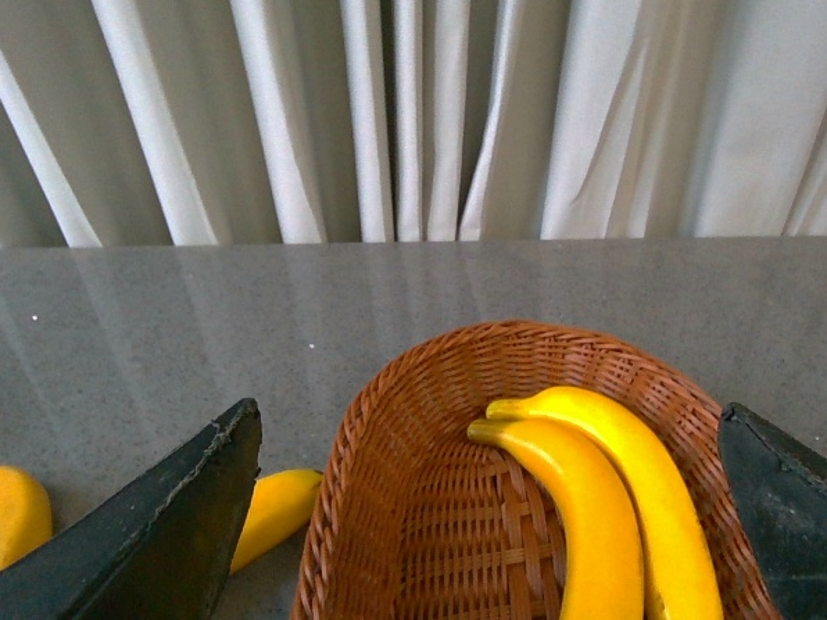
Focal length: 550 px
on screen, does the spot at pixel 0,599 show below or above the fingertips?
Below.
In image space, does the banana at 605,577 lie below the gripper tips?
Yes.
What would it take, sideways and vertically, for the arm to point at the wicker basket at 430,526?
Left by 17 millimeters / down by 221 millimeters.
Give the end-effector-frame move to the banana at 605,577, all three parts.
Right by 68 millimeters / down by 176 millimeters / forward by 82 millimeters.
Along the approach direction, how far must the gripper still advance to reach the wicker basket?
144 millimeters.
